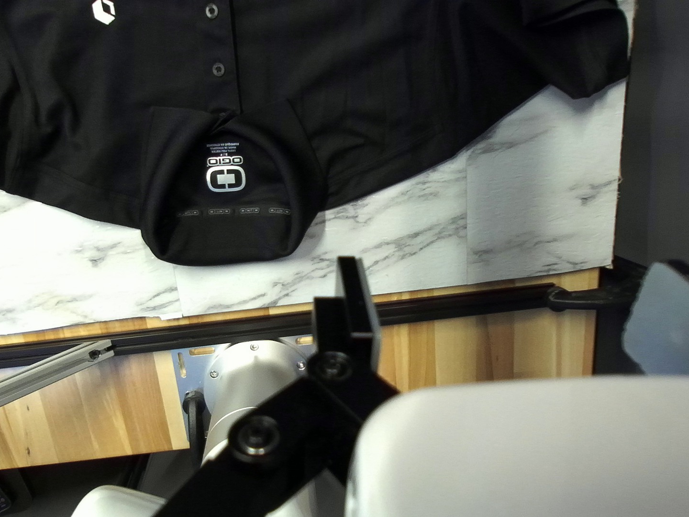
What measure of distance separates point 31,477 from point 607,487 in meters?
0.95

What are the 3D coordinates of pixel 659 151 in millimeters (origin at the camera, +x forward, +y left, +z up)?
(538, -310, 107)

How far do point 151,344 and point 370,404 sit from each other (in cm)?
48.3

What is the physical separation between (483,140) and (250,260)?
259mm

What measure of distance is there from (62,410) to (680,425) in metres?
0.61

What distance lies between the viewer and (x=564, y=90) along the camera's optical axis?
19.31 inches

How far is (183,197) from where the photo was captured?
47.4 centimetres

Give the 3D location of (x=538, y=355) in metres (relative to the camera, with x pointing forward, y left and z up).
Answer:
(0.596, -0.217, -0.110)

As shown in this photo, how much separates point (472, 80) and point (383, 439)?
475mm

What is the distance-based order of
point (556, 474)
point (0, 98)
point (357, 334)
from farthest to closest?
point (0, 98) > point (357, 334) > point (556, 474)

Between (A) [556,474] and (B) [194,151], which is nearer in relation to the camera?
(A) [556,474]

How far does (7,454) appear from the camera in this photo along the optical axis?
1.811ft

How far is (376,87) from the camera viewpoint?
48.1 centimetres

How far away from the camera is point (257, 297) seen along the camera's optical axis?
0.53 metres

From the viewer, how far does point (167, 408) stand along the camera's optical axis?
1.833ft

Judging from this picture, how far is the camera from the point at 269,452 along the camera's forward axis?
89 mm

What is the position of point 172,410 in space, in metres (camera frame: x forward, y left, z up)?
(0.561, 0.197, -0.174)

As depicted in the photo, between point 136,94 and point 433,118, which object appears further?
point 433,118

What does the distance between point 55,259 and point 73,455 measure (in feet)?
0.80

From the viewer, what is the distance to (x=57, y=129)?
45.1 centimetres

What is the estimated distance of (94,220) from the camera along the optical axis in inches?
18.93

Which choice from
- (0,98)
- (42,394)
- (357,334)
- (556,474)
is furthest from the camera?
(42,394)

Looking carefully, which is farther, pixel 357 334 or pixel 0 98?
pixel 0 98
